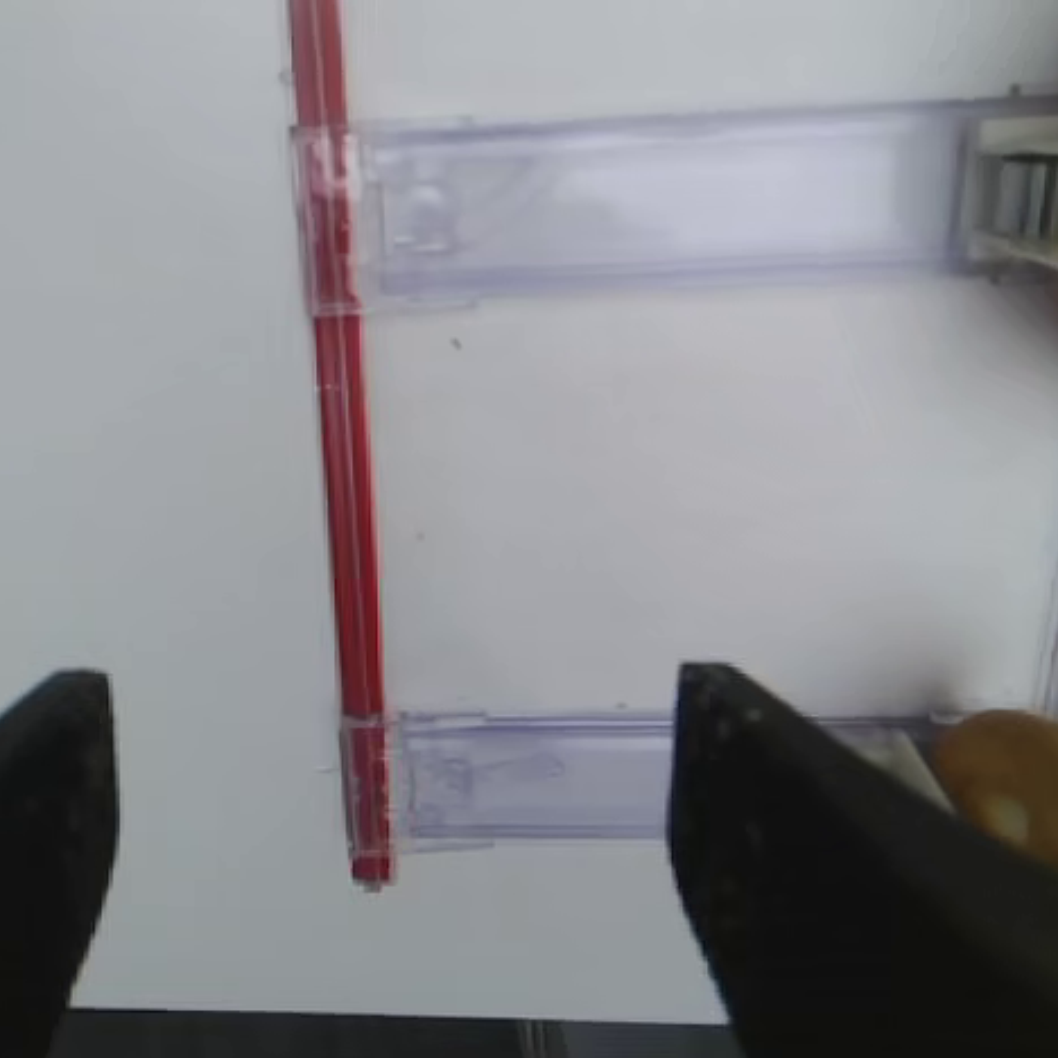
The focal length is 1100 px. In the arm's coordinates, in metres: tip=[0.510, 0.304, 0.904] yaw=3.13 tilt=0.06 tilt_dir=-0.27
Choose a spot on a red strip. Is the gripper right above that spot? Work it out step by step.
Red strip: at (310, 89)
Going straight down, the gripper lands at: (421, 404)
Offset right in the picture ≈ -0.024 m
Offset up in the picture ≈ 0.066 m
Picture right, in the arm's axes = (cos(yaw), sin(yaw)) = (cos(3.13), sin(3.13)) = (-1.000, 0.012)
Picture up, in the arm's axes = (-sin(yaw), cos(yaw)) = (-0.012, -1.000)
Move = offset right × picture right + offset up × picture up = -0.024 × (-1.000, 0.012) + 0.066 × (-0.012, -1.000) = (0.023, -0.066) m
Target = tip + move = (0.510, 0.304) + (0.023, -0.066) = (0.533, 0.238) m
Length of the move = √(0.023² + (-0.066)²) = 0.070 m
Lined up (within 0.02 m)? 0.070 ≥ 0.02, so no
